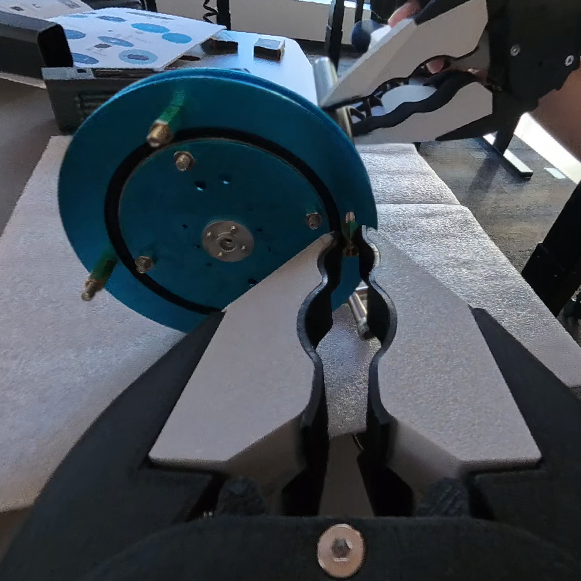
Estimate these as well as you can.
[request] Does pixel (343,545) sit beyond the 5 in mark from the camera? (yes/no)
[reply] No
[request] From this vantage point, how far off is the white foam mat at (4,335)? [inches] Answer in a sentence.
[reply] Seen from the camera, the white foam mat at (4,335) lies at a depth of 8.1 in.
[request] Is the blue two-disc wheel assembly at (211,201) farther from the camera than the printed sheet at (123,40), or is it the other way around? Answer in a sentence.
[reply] Seen from the camera, of the blue two-disc wheel assembly at (211,201) and the printed sheet at (123,40) the further one is the printed sheet.
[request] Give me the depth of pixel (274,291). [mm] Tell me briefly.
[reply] Along the camera's viewing axis, pixel (274,291) is 104 mm out.
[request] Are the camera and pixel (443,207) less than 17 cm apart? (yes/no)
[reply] No
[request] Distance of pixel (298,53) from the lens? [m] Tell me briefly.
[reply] Pixel (298,53) has a depth from the camera of 0.603 m.
